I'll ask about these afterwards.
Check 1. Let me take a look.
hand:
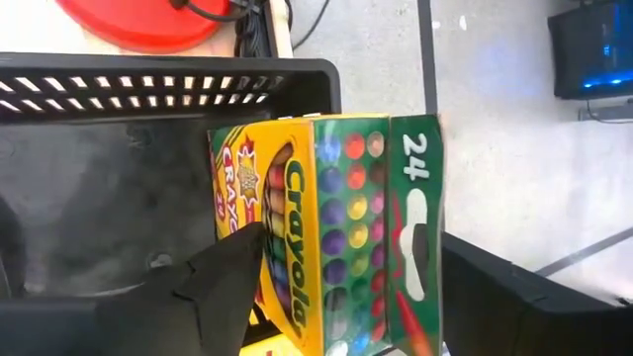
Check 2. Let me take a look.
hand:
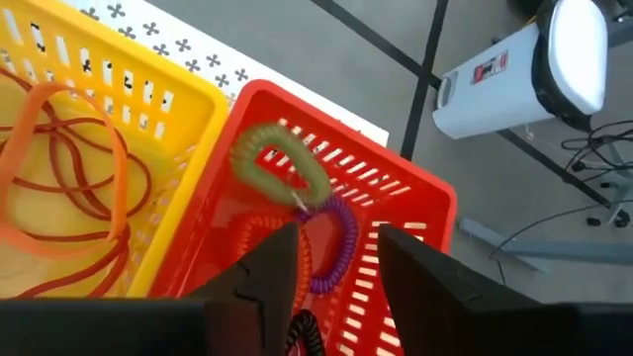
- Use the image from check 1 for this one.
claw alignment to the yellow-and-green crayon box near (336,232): Left: 0.2in; up: 0.5in
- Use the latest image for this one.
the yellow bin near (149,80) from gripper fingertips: 3.4in
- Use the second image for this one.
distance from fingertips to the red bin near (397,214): 2.9in
